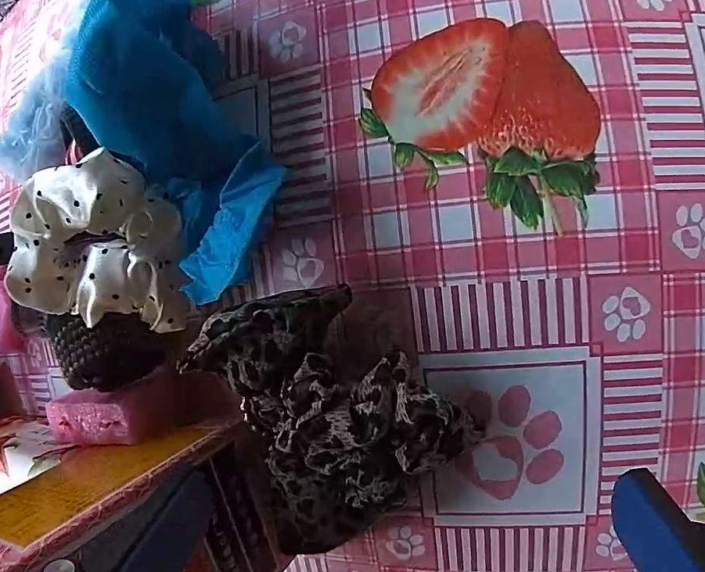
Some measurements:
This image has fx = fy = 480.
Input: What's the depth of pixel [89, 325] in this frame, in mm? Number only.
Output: 167
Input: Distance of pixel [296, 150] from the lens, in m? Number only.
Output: 0.19
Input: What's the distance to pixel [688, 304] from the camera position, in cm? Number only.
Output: 14
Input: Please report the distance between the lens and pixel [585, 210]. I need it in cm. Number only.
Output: 15
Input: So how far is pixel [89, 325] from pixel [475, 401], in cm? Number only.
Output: 15
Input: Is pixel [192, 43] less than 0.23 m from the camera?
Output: yes
